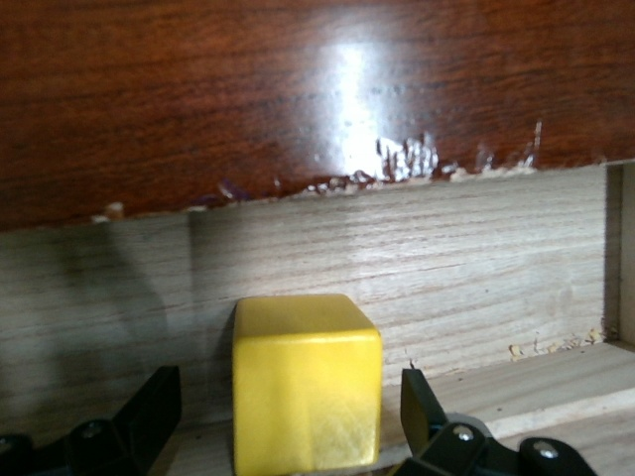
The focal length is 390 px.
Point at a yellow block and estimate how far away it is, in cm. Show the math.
Location: (308, 351)
Opposite edges: (233, 385), (380, 385)
Size in pixels = 380 - 233 = 147 px
Physical size ≈ 4.8 cm
Depth = focal length · physical size / size in pixels = 390 · 4.8 / 147 = 12.7 cm
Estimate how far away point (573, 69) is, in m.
0.083
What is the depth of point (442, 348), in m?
0.182
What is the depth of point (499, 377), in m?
0.178
